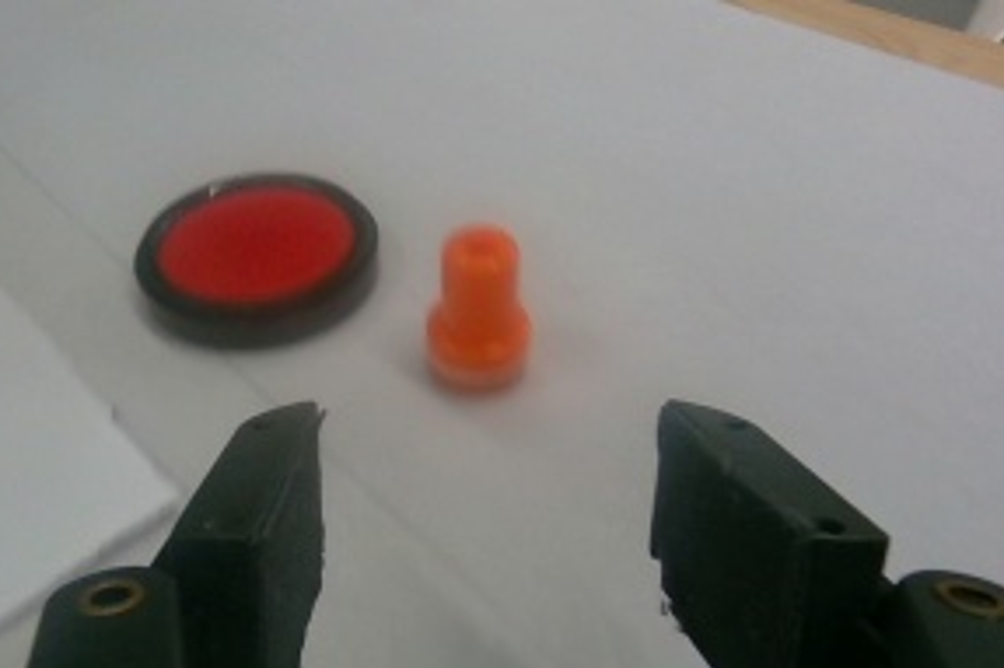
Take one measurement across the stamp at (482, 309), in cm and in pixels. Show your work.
Actual size ≈ 2.4 cm
Opposite edges: (432, 309), (526, 309)
Apparent size = 526 - 432 = 94 px
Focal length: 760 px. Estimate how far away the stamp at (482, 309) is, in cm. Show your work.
Depth = focal length · actual size / apparent size = 760 · 2.4 / 94 = 19.4 cm
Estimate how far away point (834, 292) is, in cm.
21.3
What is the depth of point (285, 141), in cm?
27.8
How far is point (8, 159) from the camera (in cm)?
27.7
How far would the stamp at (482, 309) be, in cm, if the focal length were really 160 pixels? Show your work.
Depth = focal length · actual size / apparent size = 160 · 2.4 / 94 = 4.1 cm
